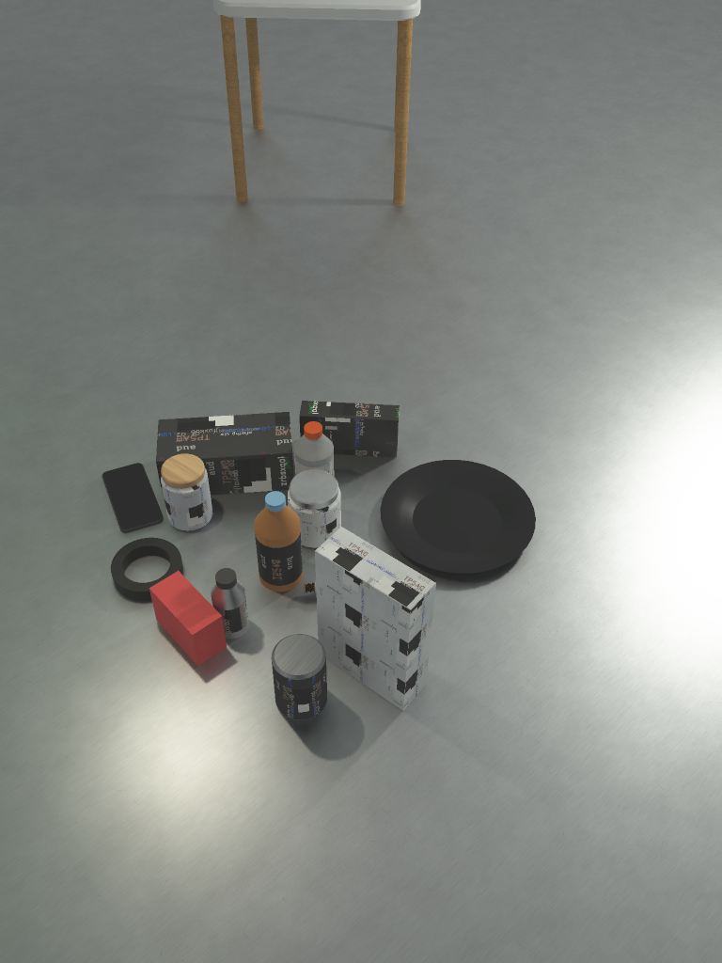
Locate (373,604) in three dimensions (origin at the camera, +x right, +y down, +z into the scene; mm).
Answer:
(16, 160, 1287)

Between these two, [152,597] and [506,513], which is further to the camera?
[506,513]

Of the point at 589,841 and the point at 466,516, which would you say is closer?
the point at 589,841

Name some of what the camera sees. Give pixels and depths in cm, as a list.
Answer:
- can [300,676]: 131.5 cm
- jar [316,505]: 154.5 cm

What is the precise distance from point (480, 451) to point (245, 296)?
66.4 cm

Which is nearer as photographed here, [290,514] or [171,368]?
[290,514]

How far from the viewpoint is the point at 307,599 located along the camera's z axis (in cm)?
154.3

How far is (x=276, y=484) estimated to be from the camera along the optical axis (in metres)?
1.70

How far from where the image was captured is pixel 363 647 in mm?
1372

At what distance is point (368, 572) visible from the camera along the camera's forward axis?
128.0 cm

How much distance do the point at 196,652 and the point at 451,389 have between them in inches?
29.75

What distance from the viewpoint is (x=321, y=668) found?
4.354ft

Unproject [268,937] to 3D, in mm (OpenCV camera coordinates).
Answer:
(-111, 545, 1184)

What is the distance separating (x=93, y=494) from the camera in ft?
5.57

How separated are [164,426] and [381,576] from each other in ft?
1.95

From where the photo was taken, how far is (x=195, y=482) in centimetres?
157.0

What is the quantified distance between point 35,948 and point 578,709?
30.27 inches

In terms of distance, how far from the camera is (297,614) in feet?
4.99
